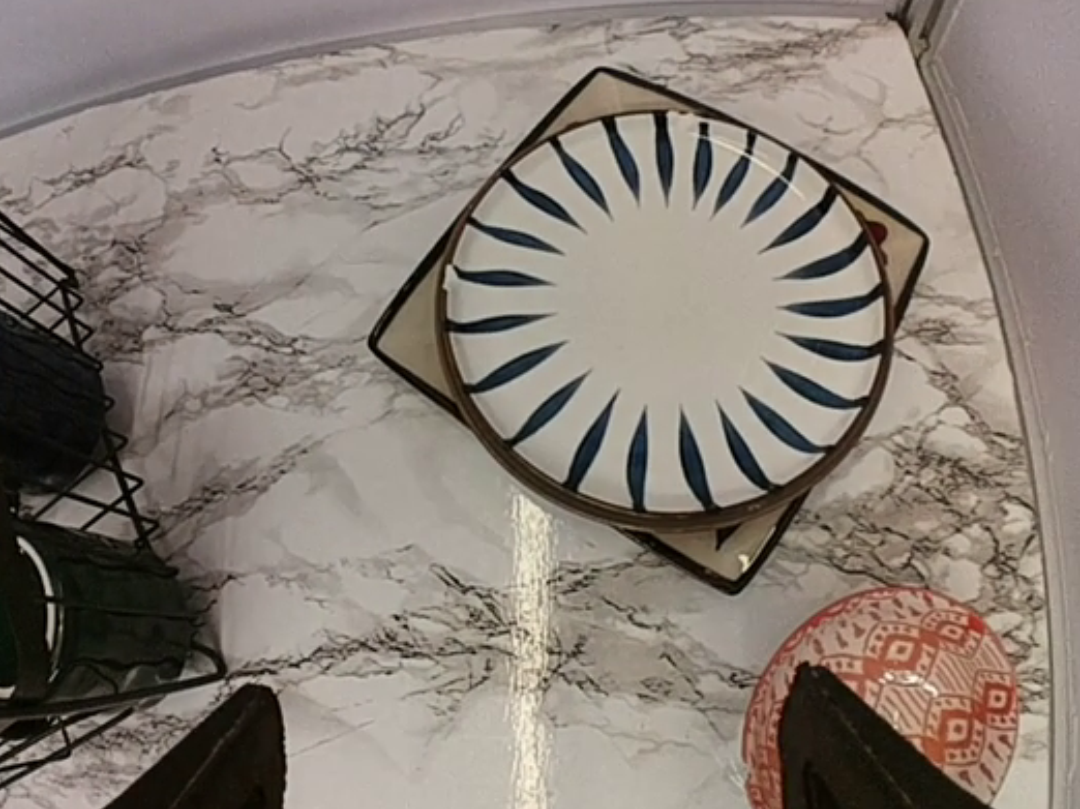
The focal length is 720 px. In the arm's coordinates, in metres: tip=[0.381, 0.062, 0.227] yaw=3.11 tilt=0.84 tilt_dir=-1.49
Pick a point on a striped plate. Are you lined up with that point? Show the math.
Striped plate: at (667, 305)
Where the gripper would land, going straight down: (583, 663)
Offset right in the image: about 0.044 m
Offset up in the image: about 0.155 m
Image right, in the arm's axes = (cos(yaw), sin(yaw)) = (cos(3.11), sin(3.11)) = (-1.000, 0.032)
Image up, in the arm's axes = (-sin(yaw), cos(yaw)) = (-0.032, -1.000)
Move = offset right * image right + offset up * image up = 0.044 * (-1.000, 0.032) + 0.155 * (-0.032, -1.000) = (-0.049, -0.154) m
Goal = tip + move = (0.381, 0.062) + (-0.049, -0.154) = (0.332, -0.092) m
Length of the move = sqrt((-0.049)^2 + (-0.154)^2) = 0.162 m
Lined up (within 0.02 m)? 0.162 >= 0.02, so no
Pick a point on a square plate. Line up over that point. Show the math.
Square plate: at (727, 555)
Where the gripper would land, going straight down: (583, 663)
Offset right in the image: about 0.063 m
Offset up in the image: about 0.044 m
Image right, in the arm's axes = (cos(yaw), sin(yaw)) = (cos(3.11), sin(3.11)) = (-1.000, 0.032)
Image up, in the arm's axes = (-sin(yaw), cos(yaw)) = (-0.032, -1.000)
Move = offset right * image right + offset up * image up = 0.063 * (-1.000, 0.032) + 0.044 * (-0.032, -1.000) = (-0.064, -0.042) m
Goal = tip + move = (0.381, 0.062) + (-0.064, -0.042) = (0.317, 0.020) m
Length of the move = sqrt((-0.064)^2 + (-0.042)^2) = 0.077 m
Lined up before the move (within 0.02 m)? 0.077 >= 0.02, so no
